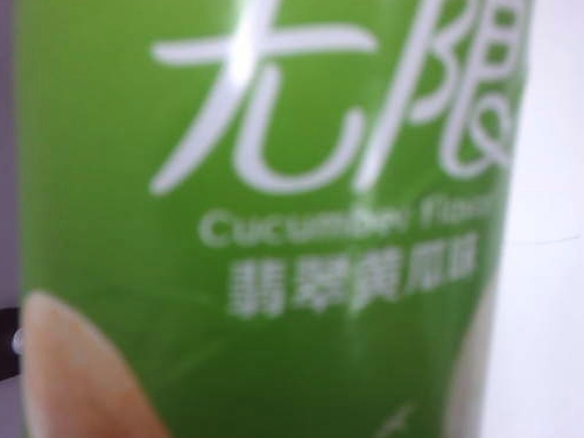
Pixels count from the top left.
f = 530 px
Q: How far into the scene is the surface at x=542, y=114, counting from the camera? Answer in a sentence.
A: The depth of the surface at x=542, y=114 is 24.7 cm.
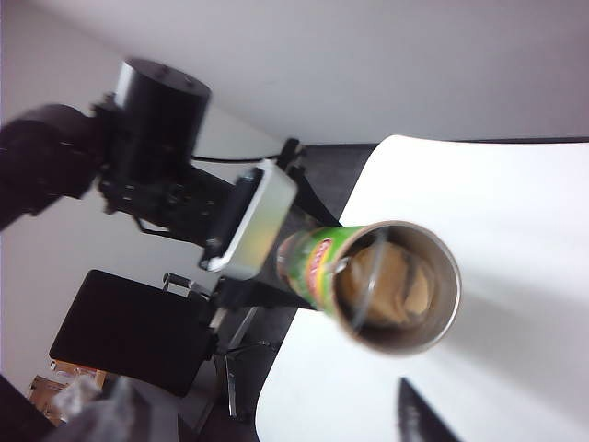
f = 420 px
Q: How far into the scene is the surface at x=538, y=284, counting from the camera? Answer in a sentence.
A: The depth of the surface at x=538, y=284 is 31.3 cm.
